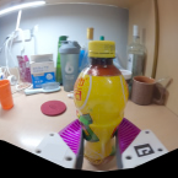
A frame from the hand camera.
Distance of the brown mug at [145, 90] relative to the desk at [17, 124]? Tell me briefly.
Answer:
43.6 cm
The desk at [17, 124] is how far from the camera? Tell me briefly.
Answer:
24.9 cm.
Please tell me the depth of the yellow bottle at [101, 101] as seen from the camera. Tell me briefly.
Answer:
8.4 cm, roughly.
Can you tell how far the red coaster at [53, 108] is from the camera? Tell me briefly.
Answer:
Roughly 34.5 cm.
